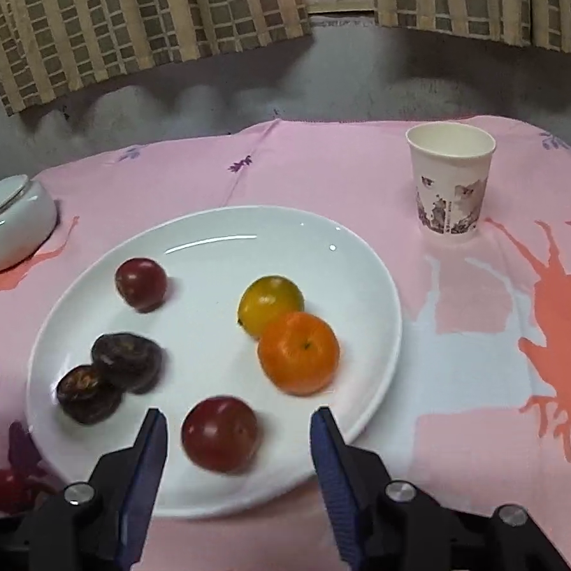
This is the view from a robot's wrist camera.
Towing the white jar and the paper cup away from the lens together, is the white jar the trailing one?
no

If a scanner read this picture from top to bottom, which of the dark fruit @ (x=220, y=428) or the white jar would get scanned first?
the white jar

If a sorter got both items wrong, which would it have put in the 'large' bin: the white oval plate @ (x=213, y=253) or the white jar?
the white jar

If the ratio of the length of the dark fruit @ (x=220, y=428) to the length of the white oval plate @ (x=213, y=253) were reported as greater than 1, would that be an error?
yes

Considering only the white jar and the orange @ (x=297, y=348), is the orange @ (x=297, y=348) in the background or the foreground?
the foreground

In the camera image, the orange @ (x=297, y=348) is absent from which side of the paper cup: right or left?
right

